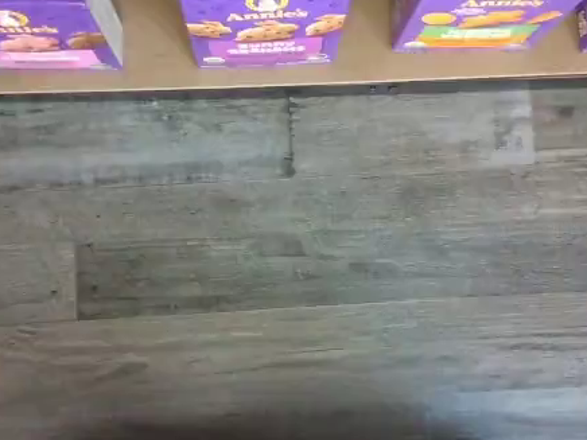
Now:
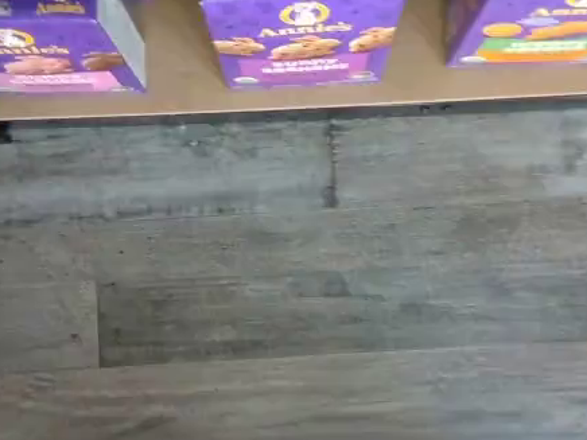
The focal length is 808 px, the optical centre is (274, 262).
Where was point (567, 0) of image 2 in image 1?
out of view
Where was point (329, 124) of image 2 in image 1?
[287, 101]
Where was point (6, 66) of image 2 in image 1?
out of view
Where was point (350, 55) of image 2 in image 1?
[307, 39]
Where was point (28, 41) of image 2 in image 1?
[23, 21]
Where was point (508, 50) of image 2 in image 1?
[444, 36]
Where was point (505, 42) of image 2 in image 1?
[441, 29]
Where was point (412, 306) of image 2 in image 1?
[361, 265]
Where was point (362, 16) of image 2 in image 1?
[317, 4]
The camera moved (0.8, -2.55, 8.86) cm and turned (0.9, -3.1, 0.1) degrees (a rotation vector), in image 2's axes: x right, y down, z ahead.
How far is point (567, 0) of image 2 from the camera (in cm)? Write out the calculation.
Same point in image 1: out of view, so can't triangulate
Depth ~ 57.4 cm
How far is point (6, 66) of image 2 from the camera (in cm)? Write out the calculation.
Same point in image 1: out of view, so can't triangulate
Depth ~ 63.5 cm
